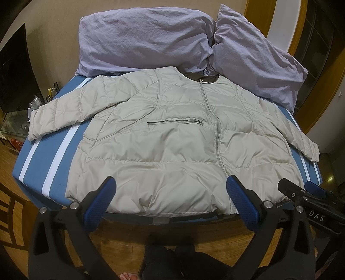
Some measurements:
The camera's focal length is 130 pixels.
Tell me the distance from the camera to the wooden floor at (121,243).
67.5 cm

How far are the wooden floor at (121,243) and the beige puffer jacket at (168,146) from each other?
89.1 cm

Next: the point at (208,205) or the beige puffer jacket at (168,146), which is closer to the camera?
The point at (208,205)

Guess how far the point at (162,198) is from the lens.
17.0 cm

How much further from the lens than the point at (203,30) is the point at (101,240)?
25.2 cm

